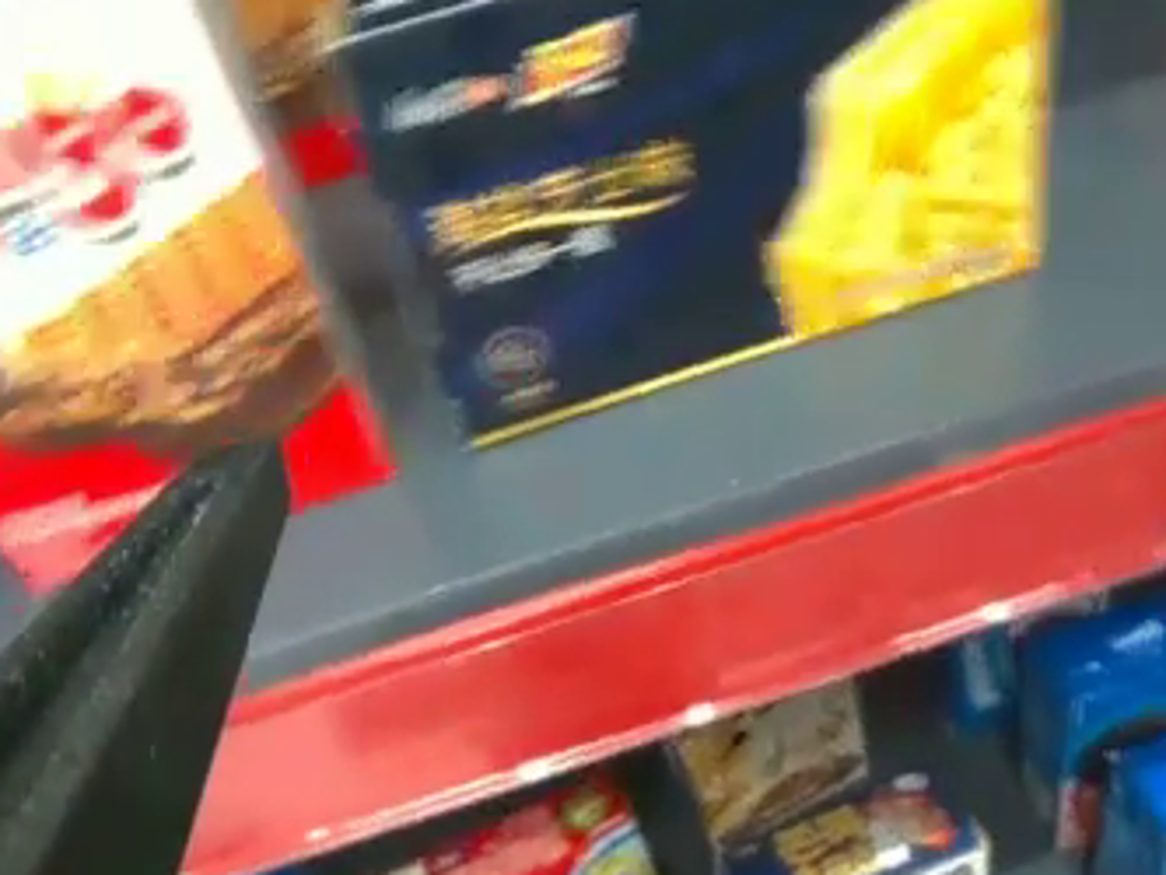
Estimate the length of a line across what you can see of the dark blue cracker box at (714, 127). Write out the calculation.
Real size ≈ 15.7 cm
Opposite edges: (401, 228), (1048, 21)
Apparent size = √((1048 - 401)² + (228 - 21)²) = 679 px
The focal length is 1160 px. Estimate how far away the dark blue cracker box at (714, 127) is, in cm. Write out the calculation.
Distance = focal length · real size / apparent size = 1160 · 15.7 / 679 = 26.8 cm
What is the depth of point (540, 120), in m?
0.250
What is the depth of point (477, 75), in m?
0.240
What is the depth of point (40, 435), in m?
0.264
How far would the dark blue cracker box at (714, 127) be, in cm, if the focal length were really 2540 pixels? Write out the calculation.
Distance = focal length · real size / apparent size = 2540 · 15.7 / 679 = 58.7 cm
